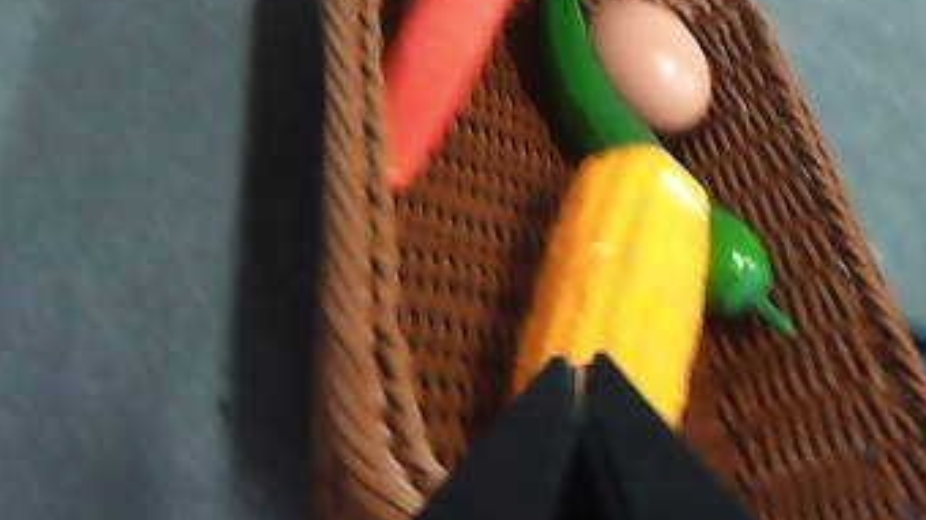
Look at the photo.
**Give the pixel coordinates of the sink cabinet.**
Not visible

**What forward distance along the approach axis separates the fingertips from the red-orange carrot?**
26.3 centimeters

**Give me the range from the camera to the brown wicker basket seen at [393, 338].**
24.9 centimeters

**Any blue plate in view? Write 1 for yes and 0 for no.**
0

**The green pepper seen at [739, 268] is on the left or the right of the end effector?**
Right

